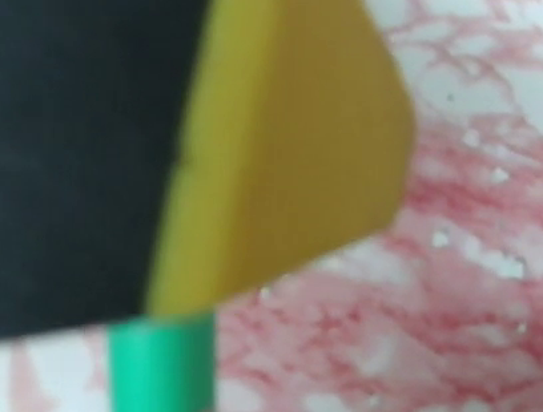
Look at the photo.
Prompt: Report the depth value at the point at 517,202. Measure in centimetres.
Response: I'd estimate 20.2 cm.

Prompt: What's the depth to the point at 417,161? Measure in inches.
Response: About 8.6 in from the camera.

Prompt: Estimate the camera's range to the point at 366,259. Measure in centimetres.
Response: I'd say 20.7 cm.

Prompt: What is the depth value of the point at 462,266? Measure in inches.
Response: Depth: 7.8 in.

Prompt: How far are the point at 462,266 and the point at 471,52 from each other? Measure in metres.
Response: About 0.099 m.

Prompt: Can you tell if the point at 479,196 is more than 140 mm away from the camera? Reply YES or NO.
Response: YES

